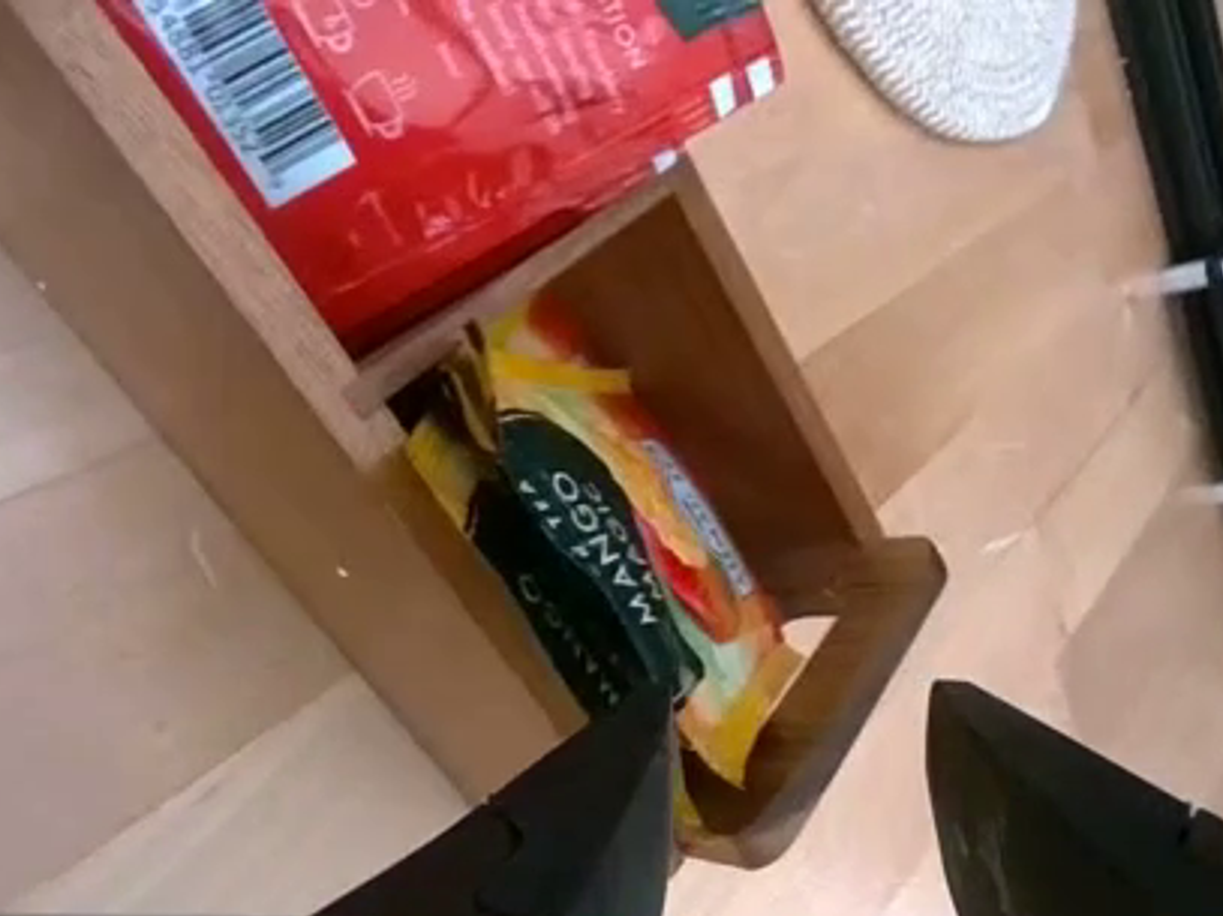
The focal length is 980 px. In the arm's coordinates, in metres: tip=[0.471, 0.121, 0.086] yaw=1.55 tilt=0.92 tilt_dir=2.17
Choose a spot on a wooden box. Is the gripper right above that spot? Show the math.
Wooden box: at (7, 79)
Spot straight below the gripper: (449, 708)
Gap right in the picture ≈ -0.067 m
Gap up in the picture ≈ 0.070 m
Picture right, in the arm's axes = (cos(yaw), sin(yaw)) = (cos(1.55), sin(1.55)) = (0.021, 1.000)
Picture up, in the arm's axes = (-sin(yaw), cos(yaw)) = (-1.000, 0.021)
Move = gap right × picture right + gap up × picture up = -0.067 × (0.021, 1.000) + 0.070 × (-1.000, 0.021) = (-0.071, -0.066) m
Goal = tip + move = (0.471, 0.121) + (-0.071, -0.066) = (0.400, 0.055) m
Distance to move = √((-0.071)² + (-0.066)²) = 0.097 m
Lined up (within 0.02 m)? 0.097 ≥ 0.02, so no
